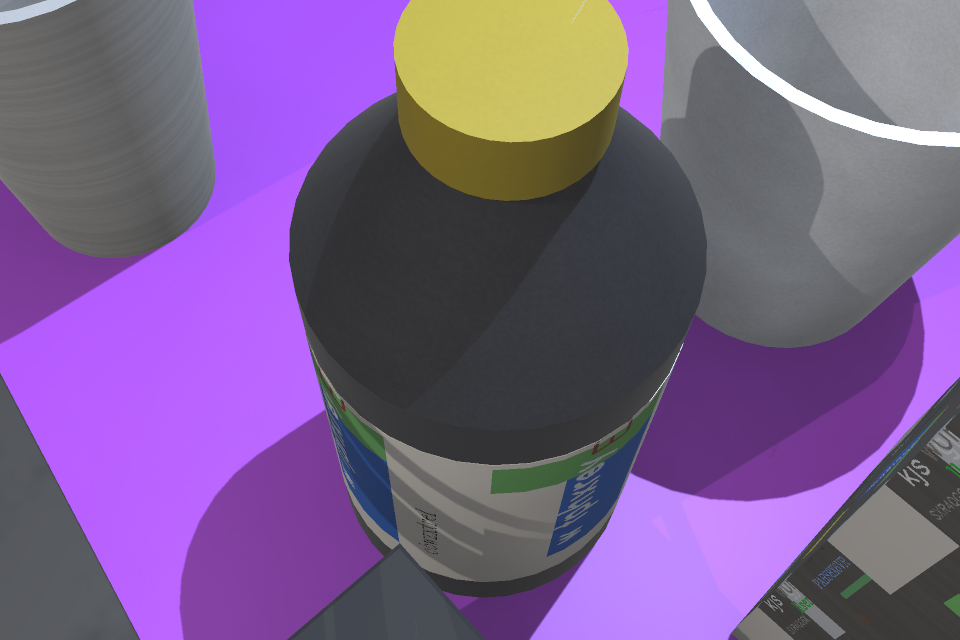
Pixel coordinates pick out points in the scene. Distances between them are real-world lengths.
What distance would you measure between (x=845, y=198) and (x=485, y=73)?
4.00 inches

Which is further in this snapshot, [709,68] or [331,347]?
[709,68]

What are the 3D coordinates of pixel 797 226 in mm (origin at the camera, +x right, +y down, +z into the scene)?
(65, -19, 233)

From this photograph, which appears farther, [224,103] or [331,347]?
[224,103]

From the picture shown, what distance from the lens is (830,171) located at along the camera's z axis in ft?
0.69

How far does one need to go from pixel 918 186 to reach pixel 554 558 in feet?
0.35

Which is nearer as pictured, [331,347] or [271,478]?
[331,347]

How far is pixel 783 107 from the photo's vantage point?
201 mm

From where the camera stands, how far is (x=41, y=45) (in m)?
0.22

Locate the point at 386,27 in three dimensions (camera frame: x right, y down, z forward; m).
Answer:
(-0.028, -0.088, 0.343)

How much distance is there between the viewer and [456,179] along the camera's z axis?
0.15 metres

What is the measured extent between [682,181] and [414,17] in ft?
0.20

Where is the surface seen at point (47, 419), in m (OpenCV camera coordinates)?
(-0.108, 0.025, 0.283)

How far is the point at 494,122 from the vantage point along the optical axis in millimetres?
139

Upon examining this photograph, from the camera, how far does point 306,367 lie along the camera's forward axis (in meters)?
0.29

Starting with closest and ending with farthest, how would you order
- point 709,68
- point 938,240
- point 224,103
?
point 709,68
point 938,240
point 224,103

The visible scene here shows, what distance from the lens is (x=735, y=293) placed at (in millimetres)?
274

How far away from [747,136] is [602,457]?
69mm

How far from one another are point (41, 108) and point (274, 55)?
112 millimetres

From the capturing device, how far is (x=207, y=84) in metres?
0.33

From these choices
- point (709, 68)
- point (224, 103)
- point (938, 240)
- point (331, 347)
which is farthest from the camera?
point (224, 103)

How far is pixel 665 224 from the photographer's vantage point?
0.568ft

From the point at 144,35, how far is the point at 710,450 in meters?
0.16
